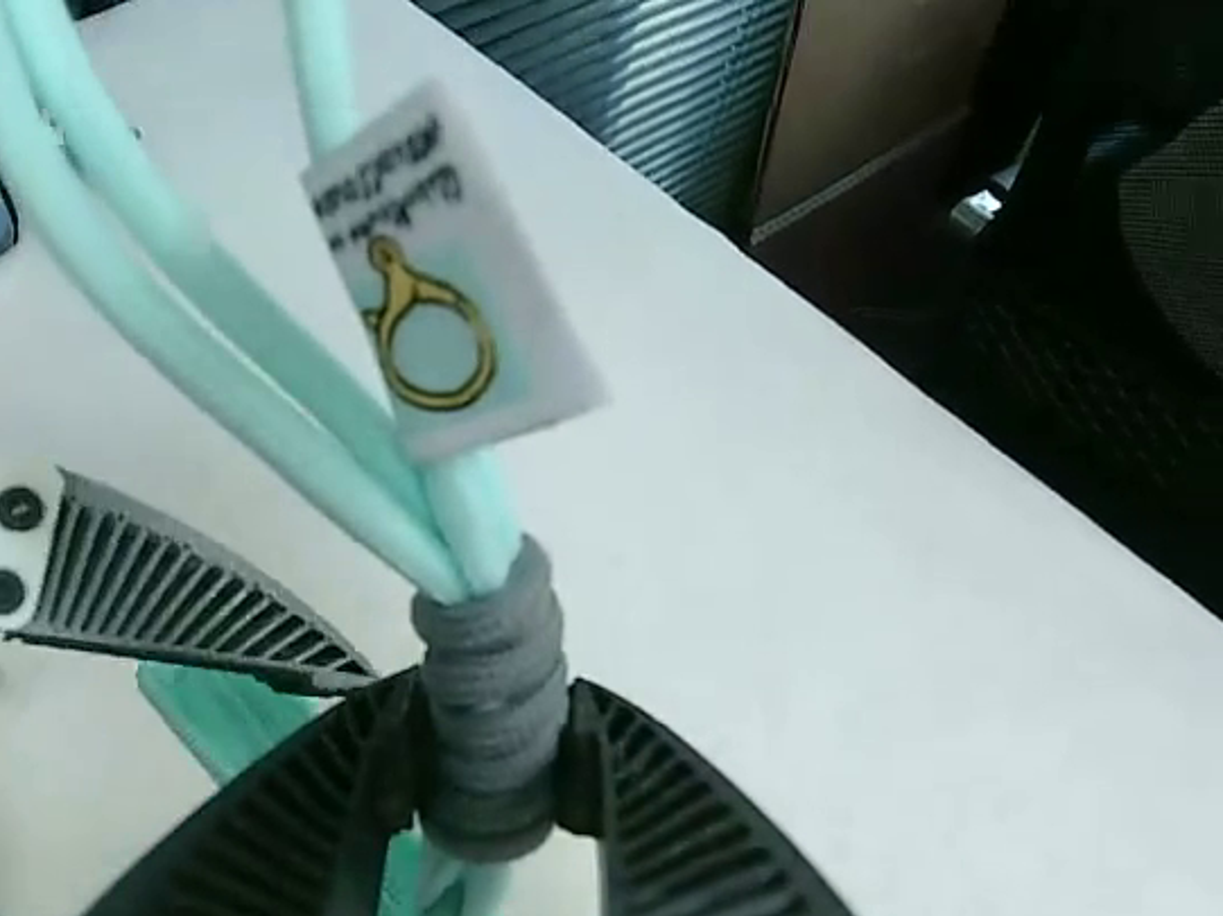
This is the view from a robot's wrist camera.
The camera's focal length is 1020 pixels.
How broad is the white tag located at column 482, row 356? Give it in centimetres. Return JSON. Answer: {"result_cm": 1.7}
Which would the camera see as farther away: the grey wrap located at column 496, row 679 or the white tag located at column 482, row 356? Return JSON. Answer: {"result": "grey wrap"}
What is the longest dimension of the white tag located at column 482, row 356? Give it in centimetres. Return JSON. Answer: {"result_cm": 3.1}
